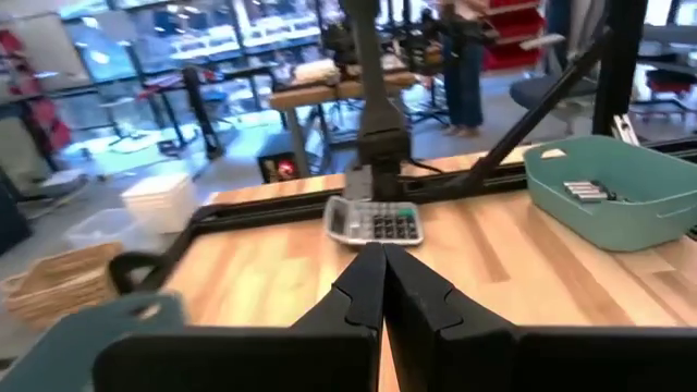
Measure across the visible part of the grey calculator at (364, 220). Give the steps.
Actual span ≈ 15.0 cm
Opposite edges: (323, 220), (419, 221)
Span in the image = √((419 - 323)² + (221 - 220)²) = 96 px
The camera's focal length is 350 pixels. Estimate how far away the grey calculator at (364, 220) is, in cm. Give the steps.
Distance from the camera = focal length · actual span / span in the image = 350 · 15.0 / 96 = 54.7 cm
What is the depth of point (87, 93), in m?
4.08
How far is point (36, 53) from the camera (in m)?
3.73
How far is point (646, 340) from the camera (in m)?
0.04
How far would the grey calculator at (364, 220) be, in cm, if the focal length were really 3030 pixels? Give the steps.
Distance from the camera = focal length · actual span / span in the image = 3030 · 15.0 / 96 = 473.4 cm
